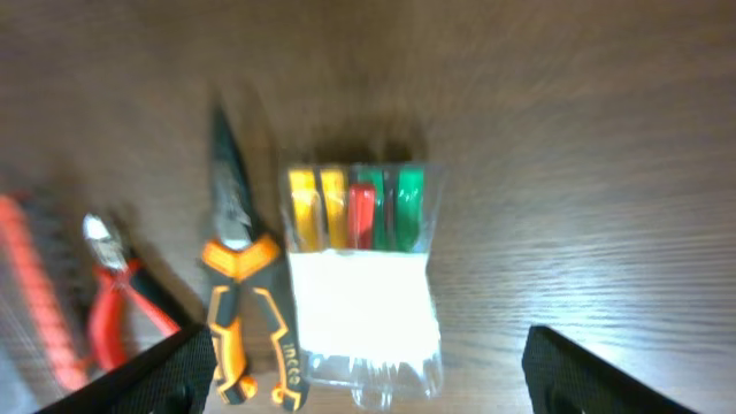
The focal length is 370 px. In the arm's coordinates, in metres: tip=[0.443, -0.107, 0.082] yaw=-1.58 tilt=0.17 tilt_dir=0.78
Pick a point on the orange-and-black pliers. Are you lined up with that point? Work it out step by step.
Orange-and-black pliers: pixel (244, 259)
Where the gripper would land: (385, 234)
Gap right in the image ~ -0.068 m
Gap up in the image ~ -0.018 m
Image right, in the arm's axes = (cos(yaw), sin(yaw)) = (cos(-1.58), sin(-1.58)) = (-0.009, -1.000)
Image up, in the arm's axes = (-sin(yaw), cos(yaw)) = (1.000, -0.009)
Move = gap right * image right + gap up * image up = -0.068 * (-0.009, -1.000) + (-0.018) * (1.000, -0.009) = (-0.017, 0.068) m
Goal = tip + move = (0.443, -0.107) + (-0.017, 0.068) = (0.426, -0.039) m
Distance to move = sqrt((-0.017)**2 + 0.068**2) = 0.070 m
Lined up (within 0.02 m)? 0.070 >= 0.02, so no
